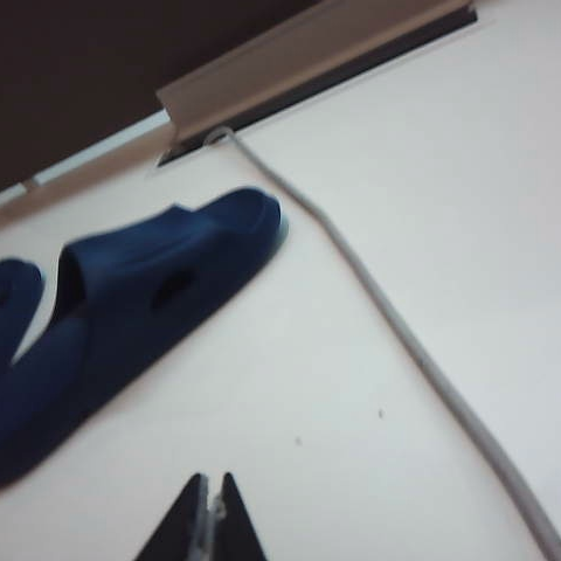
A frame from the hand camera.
**Question:** fingertips to the long slipper at x=129, y=339 under 20 centimeters? (Y/N)
**Answer:** N

